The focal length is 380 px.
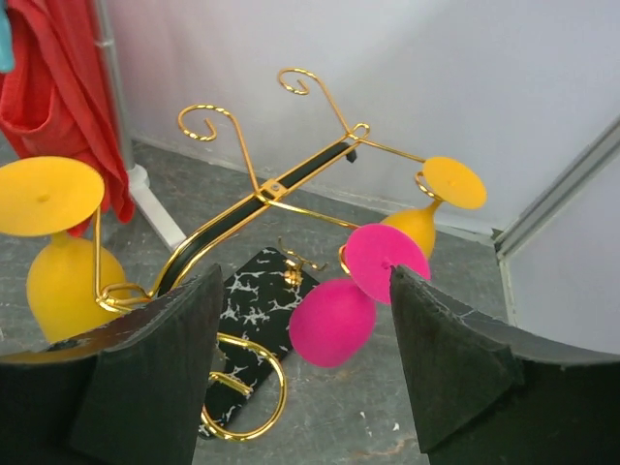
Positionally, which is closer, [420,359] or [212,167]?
[420,359]

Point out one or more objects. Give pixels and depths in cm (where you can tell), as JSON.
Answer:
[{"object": "rack", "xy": [243, 207], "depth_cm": 31.4}, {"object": "pink glass", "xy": [334, 321]}]

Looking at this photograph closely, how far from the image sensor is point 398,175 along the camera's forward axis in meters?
0.695

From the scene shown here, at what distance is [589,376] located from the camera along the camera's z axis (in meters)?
0.045

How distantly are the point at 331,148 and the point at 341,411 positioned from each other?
34.0 cm

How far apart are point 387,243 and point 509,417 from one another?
0.259 meters

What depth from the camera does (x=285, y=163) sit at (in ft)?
2.336

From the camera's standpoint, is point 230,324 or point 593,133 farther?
point 593,133

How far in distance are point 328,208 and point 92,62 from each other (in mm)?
433

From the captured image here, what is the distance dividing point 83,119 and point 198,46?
0.868 feet

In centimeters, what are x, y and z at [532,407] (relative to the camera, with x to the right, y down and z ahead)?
(3.4, 2.7, 5.7)

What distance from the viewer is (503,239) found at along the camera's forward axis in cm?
76.3

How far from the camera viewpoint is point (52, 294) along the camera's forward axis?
11.80 inches

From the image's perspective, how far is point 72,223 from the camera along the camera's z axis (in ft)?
0.819

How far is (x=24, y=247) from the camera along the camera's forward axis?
1.804 ft

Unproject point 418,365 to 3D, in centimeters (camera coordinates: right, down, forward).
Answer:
(3.1, 3.8, 10.9)

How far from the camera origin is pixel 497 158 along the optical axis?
2.088 feet

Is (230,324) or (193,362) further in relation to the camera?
(230,324)
